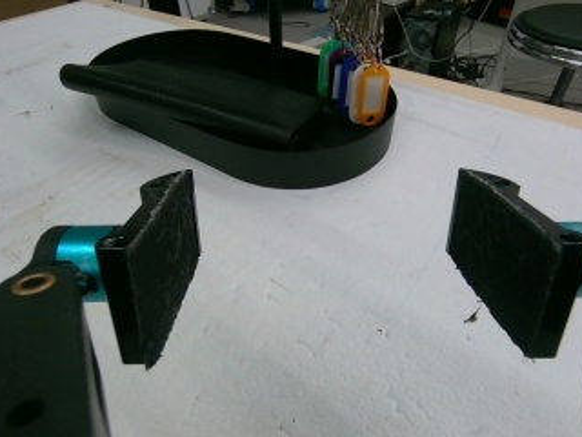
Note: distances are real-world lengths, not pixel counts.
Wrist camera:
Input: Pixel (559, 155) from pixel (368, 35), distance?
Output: From pixel (559, 155) to pixel (368, 35) it is 16.7 cm.
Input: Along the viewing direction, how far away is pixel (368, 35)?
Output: Pixel (368, 35) is at a depth of 27.0 cm.
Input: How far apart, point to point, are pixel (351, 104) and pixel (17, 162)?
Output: Pixel (351, 104) and pixel (17, 162) are 25.9 cm apart.
